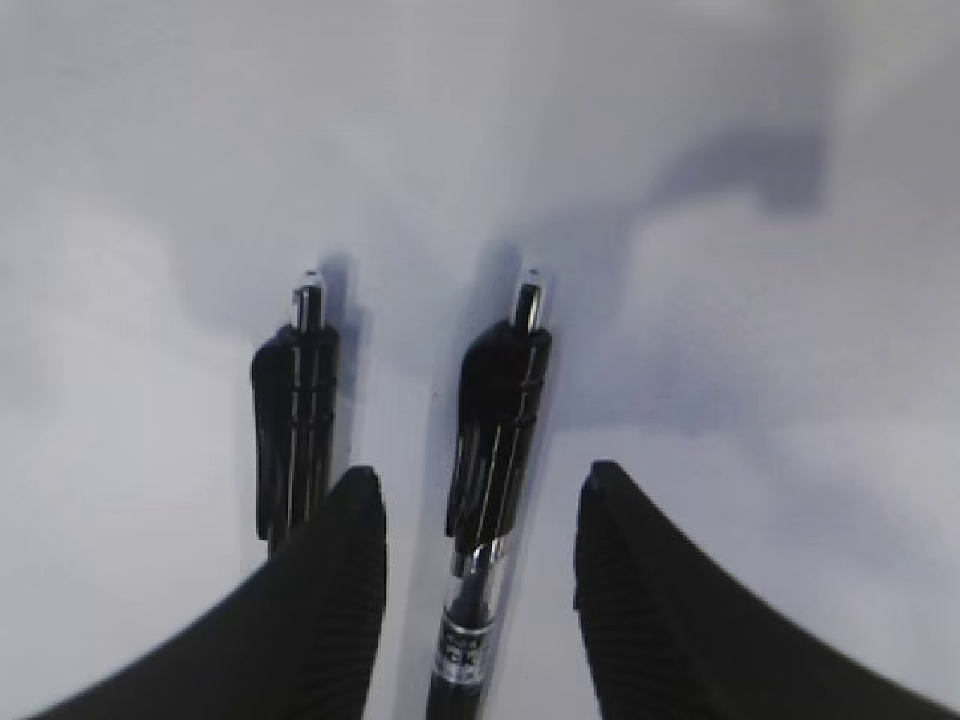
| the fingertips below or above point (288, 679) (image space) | above |
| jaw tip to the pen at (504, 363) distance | 0.024 m |
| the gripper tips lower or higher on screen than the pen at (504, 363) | lower |
